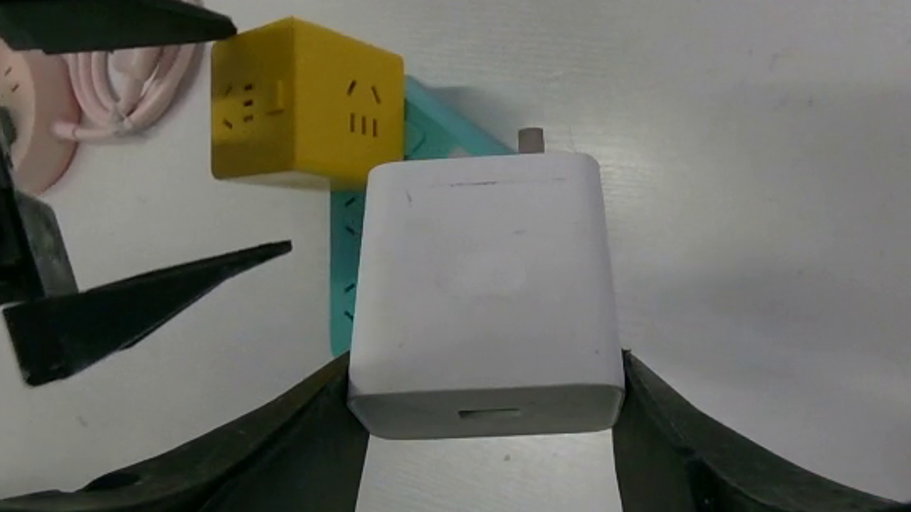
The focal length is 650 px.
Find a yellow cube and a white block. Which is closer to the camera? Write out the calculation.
Yellow cube: at (309, 108), depth ≈ 24.7 cm
White block: at (484, 337), depth ≈ 12.6 cm
Comparison: 12.6 < 24.7
Closer: white block
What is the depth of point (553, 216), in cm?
13.6
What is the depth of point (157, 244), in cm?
40.1
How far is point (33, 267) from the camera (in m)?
0.198
